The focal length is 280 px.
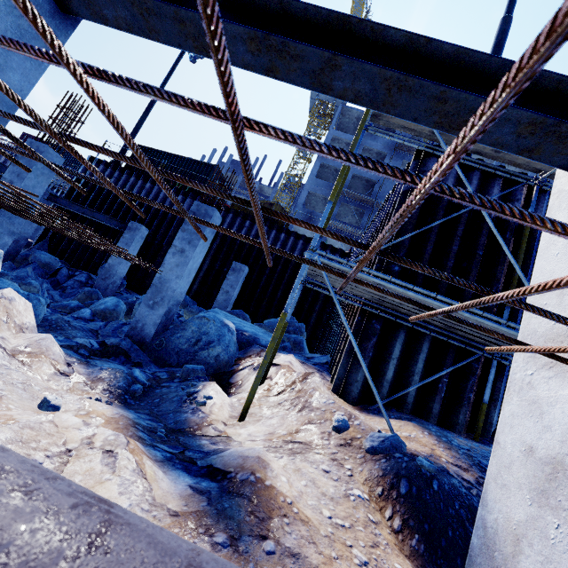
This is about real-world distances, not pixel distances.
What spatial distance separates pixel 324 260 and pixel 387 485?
9.41ft

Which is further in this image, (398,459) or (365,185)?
(365,185)

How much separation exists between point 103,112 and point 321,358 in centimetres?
767

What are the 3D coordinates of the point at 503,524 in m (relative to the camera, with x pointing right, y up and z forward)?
(1.20, -1.32, 1.55)

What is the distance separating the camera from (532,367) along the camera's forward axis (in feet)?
5.77

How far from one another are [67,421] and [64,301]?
11071 millimetres

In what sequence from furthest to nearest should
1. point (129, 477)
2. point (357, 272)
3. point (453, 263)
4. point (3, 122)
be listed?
1. point (453, 263)
2. point (3, 122)
3. point (129, 477)
4. point (357, 272)

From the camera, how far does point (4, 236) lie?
7.43m

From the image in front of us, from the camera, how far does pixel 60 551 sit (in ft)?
1.22

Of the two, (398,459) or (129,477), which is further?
(398,459)

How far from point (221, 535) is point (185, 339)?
514cm

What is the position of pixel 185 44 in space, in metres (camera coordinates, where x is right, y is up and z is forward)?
(-0.81, 1.97, 2.33)

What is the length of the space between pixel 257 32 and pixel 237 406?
4535 mm

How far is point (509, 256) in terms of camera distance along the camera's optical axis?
14.2 feet

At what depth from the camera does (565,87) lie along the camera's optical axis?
1909mm

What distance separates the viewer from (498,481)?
5.53 ft

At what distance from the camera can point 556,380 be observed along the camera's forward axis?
62.1 inches

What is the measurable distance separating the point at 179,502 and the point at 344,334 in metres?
5.64

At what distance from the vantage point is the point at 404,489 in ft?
8.94

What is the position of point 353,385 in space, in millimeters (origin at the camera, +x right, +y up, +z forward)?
(1363, -1988, 5555)

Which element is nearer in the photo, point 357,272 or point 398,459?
point 357,272

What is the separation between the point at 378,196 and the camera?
32500mm

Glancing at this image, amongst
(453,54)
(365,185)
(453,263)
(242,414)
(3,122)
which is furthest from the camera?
(365,185)
